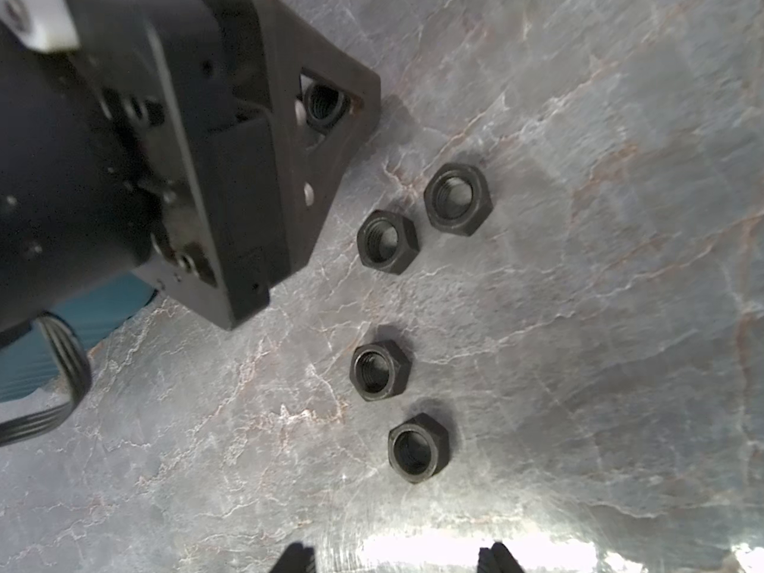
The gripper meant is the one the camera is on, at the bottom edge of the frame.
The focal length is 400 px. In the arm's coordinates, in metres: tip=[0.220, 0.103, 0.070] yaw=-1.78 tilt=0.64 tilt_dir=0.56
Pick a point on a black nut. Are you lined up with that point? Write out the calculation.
Black nut: pixel (418, 438)
Spot straight below the gripper: (465, 489)
Offset right in the image ≈ -0.018 m
Offset up in the image ≈ 0.017 m
Image right, in the arm's axes = (cos(yaw), sin(yaw)) = (cos(-1.78), sin(-1.78)) = (-0.208, -0.978)
Image up, in the arm's axes = (-sin(yaw), cos(yaw)) = (0.978, -0.208)
Move = offset right × image right + offset up × image up = -0.018 × (-0.208, -0.978) + 0.017 × (0.978, -0.208) = (0.020, 0.014) m
New position = tip + move = (0.220, 0.103) + (0.020, 0.014) = (0.240, 0.117) m
Length of the move = √(0.020² + 0.014²) = 0.024 m
Lined up (within 0.02 m)? 0.024 ≥ 0.02, so no
